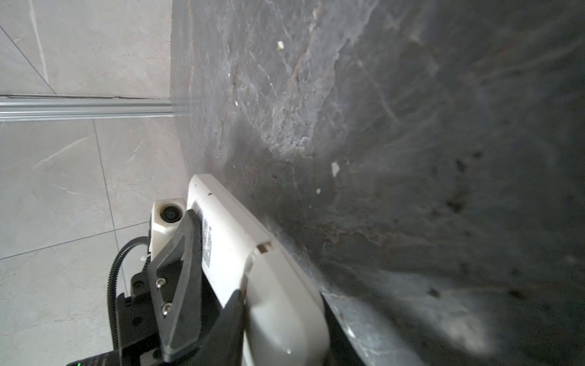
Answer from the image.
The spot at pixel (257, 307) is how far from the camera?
8.1 cm from the camera.
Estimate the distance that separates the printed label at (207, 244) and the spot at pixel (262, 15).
13.0 cm or so.
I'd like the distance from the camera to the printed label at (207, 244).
About 12.3 cm from the camera.
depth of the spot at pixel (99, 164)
The camera is 50.0 cm from the spot at pixel (99, 164).
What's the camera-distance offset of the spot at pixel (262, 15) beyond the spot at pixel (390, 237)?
Looks like 4.2 cm.
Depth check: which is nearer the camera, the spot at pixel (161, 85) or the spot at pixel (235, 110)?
The spot at pixel (235, 110) is nearer the lens.
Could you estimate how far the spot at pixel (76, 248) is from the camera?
It's roughly 45.4 cm from the lens.
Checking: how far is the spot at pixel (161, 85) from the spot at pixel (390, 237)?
Somewhere around 60.7 cm.
